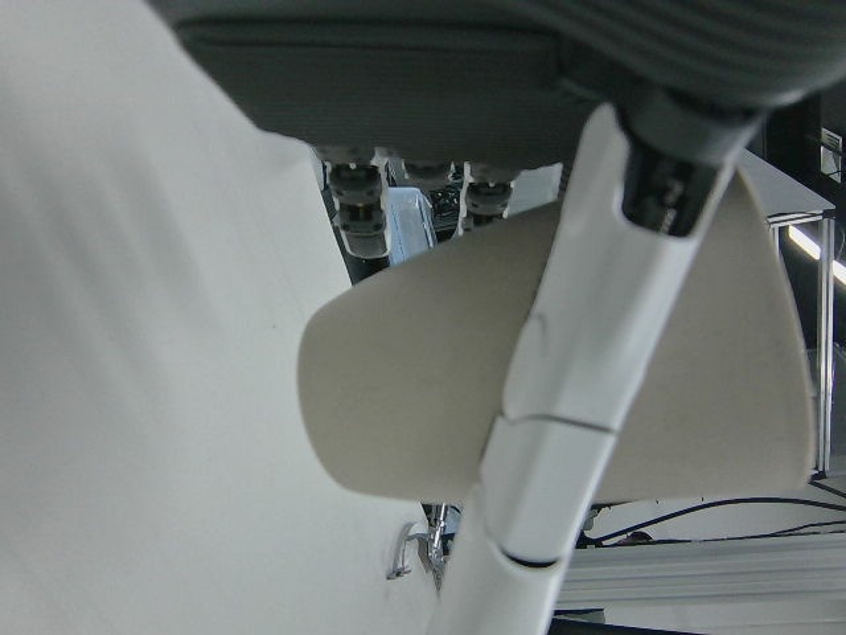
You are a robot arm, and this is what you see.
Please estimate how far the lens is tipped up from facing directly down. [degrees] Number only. 75
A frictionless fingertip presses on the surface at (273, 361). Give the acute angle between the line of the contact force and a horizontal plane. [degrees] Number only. 90
